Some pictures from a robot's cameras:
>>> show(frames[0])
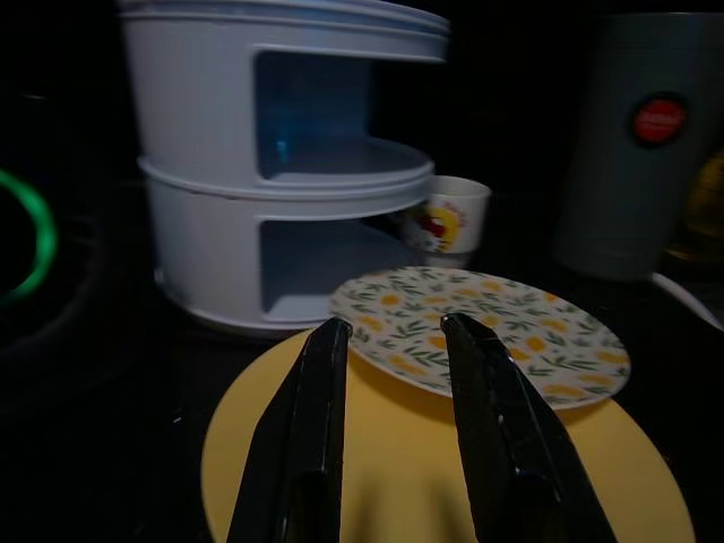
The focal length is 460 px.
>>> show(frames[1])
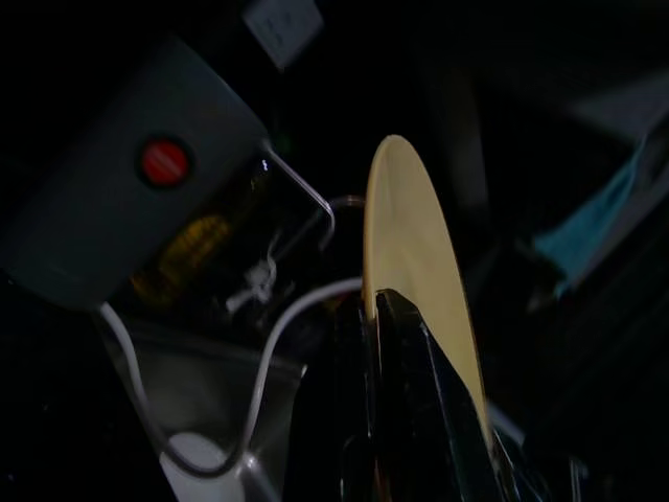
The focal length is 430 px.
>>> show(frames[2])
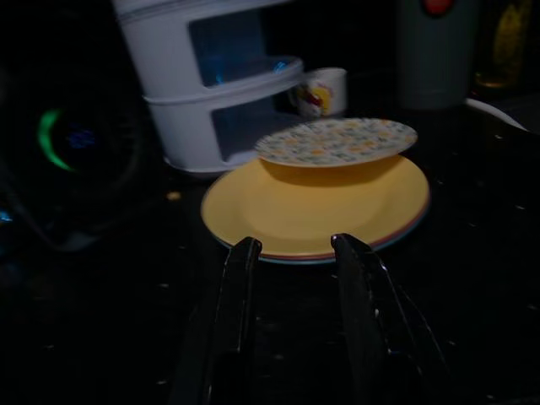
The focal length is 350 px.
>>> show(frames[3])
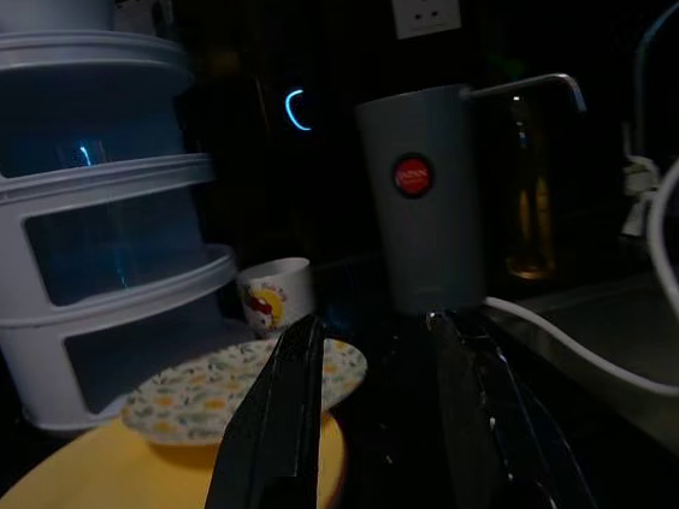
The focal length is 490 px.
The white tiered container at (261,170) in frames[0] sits 0.308 metres from the camera.
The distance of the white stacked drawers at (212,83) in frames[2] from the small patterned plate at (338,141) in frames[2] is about 0.175 metres.
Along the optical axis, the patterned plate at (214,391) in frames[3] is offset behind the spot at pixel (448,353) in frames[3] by 0.298 metres.
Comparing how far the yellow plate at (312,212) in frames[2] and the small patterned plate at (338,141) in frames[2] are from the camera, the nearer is the yellow plate.
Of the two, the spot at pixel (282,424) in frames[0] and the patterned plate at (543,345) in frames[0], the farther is the patterned plate at (543,345) in frames[0].
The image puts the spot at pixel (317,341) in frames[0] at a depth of 0.095 metres.
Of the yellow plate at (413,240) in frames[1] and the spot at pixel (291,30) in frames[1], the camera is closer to the yellow plate at (413,240) in frames[1].
